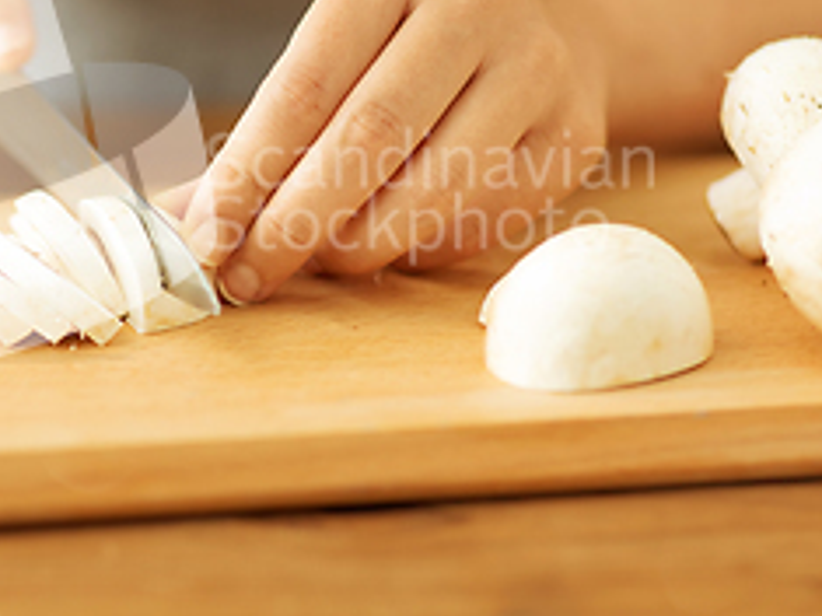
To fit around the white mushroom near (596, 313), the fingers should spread 4.6 cm.
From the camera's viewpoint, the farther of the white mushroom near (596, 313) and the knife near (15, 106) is the knife.
